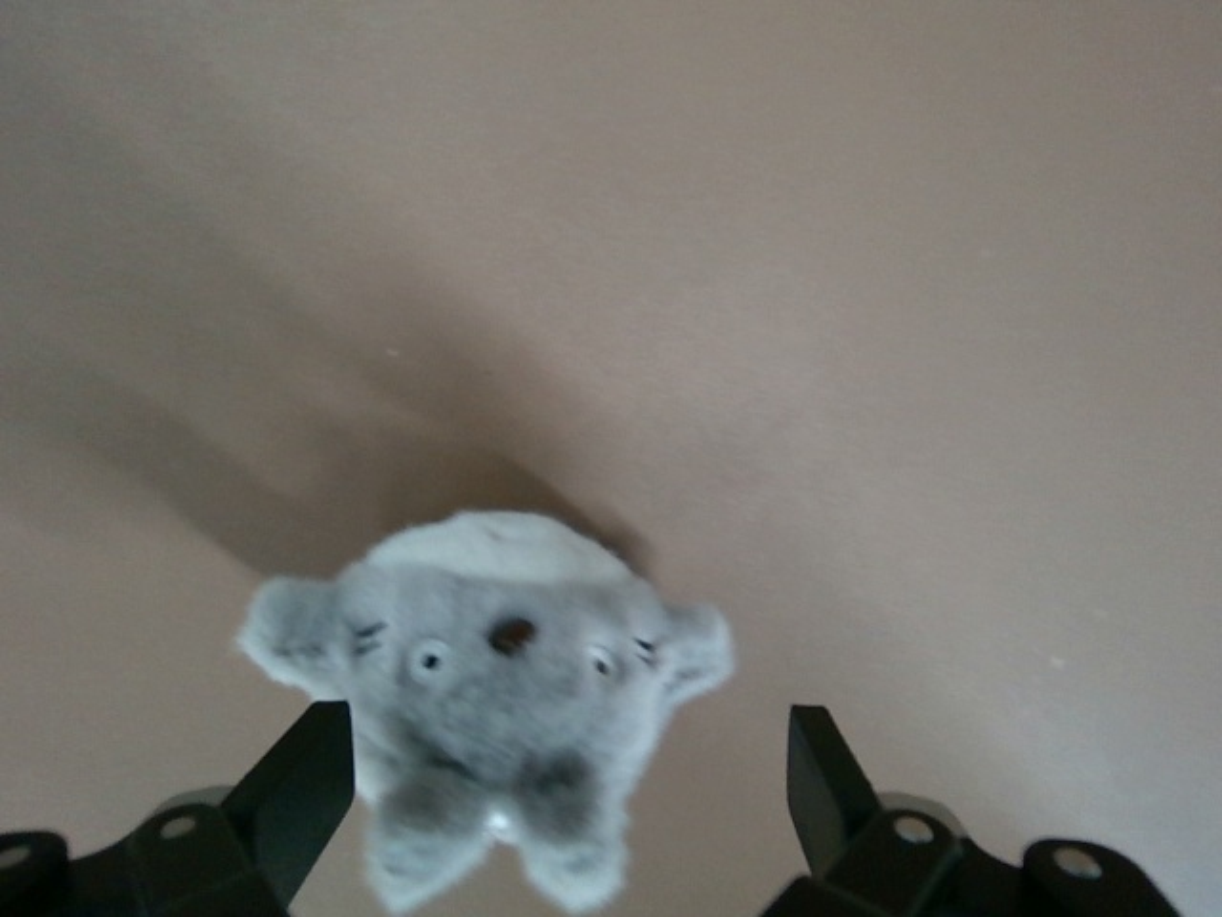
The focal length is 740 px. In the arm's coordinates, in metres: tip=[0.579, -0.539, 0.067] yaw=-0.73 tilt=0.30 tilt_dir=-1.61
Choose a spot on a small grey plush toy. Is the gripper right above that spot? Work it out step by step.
Small grey plush toy: at (510, 669)
Spot straight below the gripper: (568, 737)
Error right in the picture: about -0.011 m
Error up in the picture: about 0.015 m
Picture right, in the arm's axes = (cos(yaw), sin(yaw)) = (cos(-0.73), sin(-0.73)) = (0.745, -0.667)
Picture up, in the arm's axes = (-sin(yaw), cos(yaw)) = (0.667, 0.745)
Move = error right * picture right + error up * picture up = -0.011 * (0.745, -0.667) + 0.015 * (0.667, 0.745) = (0.002, 0.019) m
Goal = tip + move = (0.579, -0.539) + (0.002, 0.019) = (0.581, -0.520) m
Length of the move = sqrt(0.002^2 + 0.019^2) = 0.019 m
Lined up (within 0.02 m)? 0.019 < 0.02, so yes
